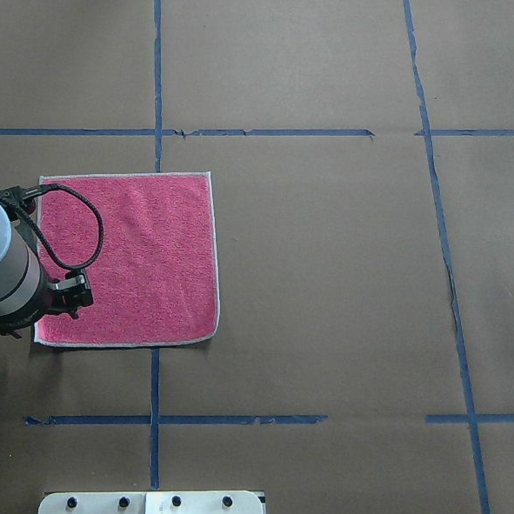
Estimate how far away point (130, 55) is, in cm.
94.4
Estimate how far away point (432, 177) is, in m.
0.88
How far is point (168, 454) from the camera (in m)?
0.74
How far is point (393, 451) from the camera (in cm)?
74.5
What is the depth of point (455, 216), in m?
0.85
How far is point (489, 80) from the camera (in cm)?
93.3
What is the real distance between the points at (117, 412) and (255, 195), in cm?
34.6
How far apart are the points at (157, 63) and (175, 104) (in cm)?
7.7
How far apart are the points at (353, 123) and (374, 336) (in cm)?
31.2
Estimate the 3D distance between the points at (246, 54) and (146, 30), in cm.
16.3
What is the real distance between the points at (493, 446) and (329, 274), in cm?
28.3
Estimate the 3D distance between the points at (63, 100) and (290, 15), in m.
0.39
